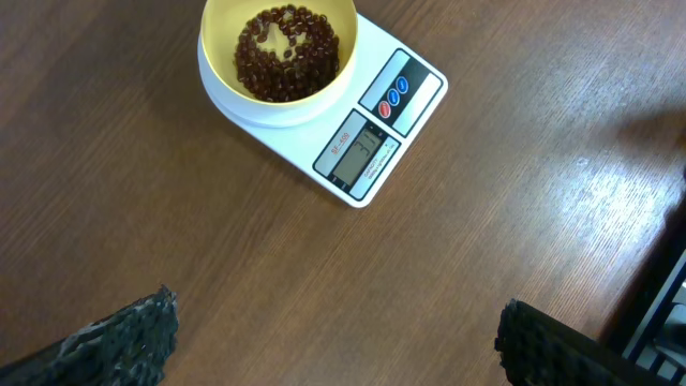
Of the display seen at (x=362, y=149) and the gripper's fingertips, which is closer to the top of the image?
the display seen at (x=362, y=149)
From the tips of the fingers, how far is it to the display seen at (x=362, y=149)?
0.237 m
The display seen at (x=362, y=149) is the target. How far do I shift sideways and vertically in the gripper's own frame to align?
0.018 m right, 0.032 m down
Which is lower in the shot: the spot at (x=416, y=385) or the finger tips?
the spot at (x=416, y=385)
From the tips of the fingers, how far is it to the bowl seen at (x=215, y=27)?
0.265 m
